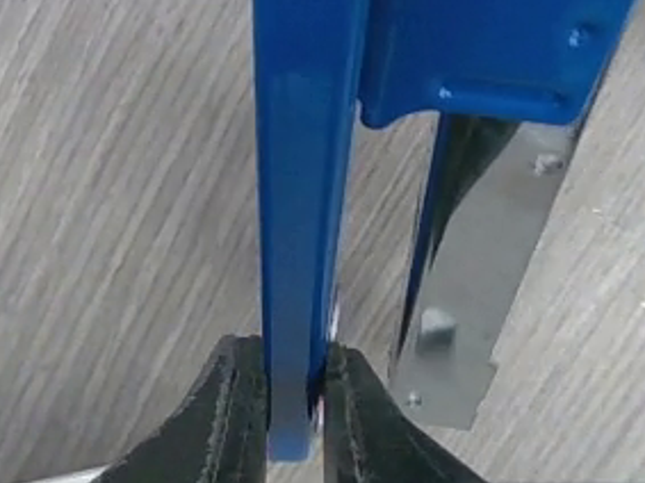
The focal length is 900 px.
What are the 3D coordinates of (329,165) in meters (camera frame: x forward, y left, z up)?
(0.084, -0.001, 0.007)

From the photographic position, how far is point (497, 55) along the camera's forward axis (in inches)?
2.92

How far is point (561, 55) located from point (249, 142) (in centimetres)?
13.5

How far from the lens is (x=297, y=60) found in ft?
0.24

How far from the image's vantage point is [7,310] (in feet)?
0.71

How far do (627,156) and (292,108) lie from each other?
0.13 m

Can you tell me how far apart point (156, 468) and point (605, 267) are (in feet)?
0.43

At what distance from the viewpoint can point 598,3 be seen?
0.07 meters

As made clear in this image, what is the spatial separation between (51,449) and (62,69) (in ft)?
0.30

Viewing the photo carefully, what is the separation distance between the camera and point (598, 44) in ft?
0.24

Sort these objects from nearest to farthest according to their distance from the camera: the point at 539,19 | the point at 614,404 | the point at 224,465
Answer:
the point at 539,19 < the point at 224,465 < the point at 614,404

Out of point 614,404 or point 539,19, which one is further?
point 614,404

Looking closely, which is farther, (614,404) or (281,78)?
(614,404)

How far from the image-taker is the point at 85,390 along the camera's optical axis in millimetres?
216

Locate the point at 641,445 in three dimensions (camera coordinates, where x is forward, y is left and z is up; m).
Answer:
(0.196, -0.070, -0.045)

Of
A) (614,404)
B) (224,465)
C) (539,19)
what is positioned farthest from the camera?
(614,404)

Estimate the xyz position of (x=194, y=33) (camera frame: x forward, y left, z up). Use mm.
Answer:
(204, 29, 47)

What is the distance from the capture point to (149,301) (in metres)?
0.21

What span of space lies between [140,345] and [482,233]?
0.397 ft

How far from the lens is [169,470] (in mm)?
90

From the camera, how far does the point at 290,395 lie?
5.24 inches

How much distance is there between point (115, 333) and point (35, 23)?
0.08 m

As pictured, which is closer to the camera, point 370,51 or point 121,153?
point 370,51
